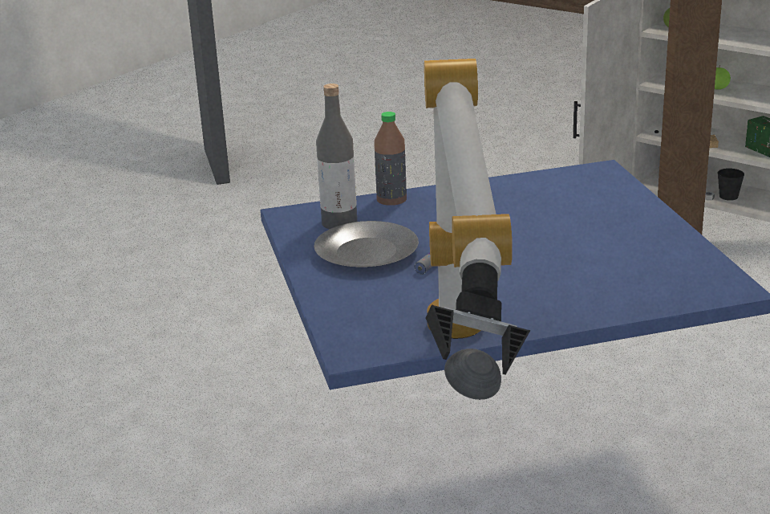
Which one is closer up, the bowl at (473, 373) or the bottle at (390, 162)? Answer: the bowl
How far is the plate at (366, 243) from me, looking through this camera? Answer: 246 cm
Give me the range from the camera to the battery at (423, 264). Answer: 233 cm
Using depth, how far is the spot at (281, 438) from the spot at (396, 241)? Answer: 73 cm
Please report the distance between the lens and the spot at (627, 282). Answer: 228 cm
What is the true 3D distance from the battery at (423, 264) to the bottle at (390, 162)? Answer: 35 cm
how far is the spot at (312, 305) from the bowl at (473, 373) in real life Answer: 68 cm
